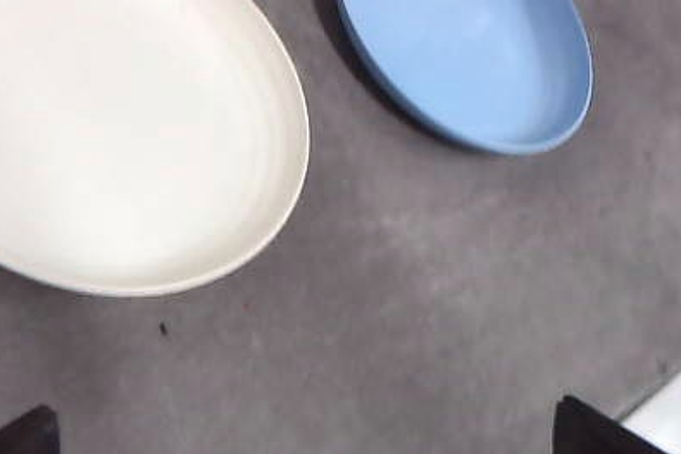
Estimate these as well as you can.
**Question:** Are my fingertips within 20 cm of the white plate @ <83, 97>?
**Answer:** No.

